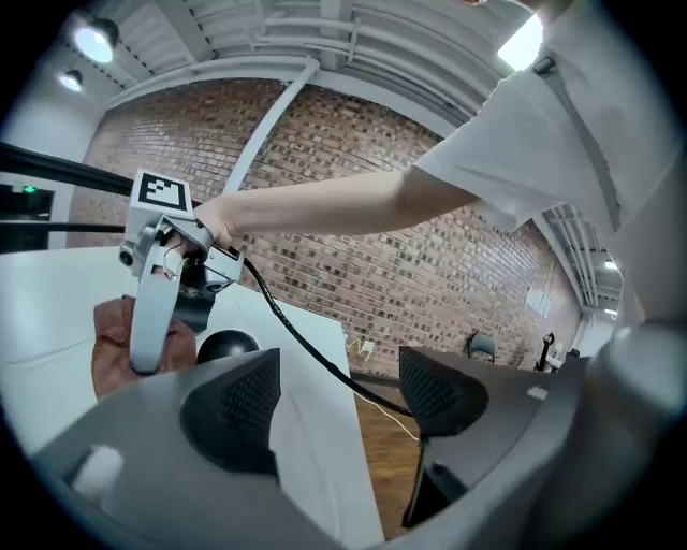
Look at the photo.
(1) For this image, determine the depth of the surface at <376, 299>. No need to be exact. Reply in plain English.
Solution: That's 1.2 metres.
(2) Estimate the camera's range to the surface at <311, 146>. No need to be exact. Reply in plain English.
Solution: Depth: 1.0 metres.
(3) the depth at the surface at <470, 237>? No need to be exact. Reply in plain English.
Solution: Roughly 1.2 metres.
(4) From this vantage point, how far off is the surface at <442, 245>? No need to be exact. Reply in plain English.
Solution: 1.2 metres, roughly.
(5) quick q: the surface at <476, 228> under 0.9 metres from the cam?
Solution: No.
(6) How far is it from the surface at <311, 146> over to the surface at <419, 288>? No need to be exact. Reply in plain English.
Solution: Roughly 1.4 metres.
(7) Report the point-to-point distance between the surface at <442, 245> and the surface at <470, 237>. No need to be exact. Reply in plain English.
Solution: 0.3 metres or so.
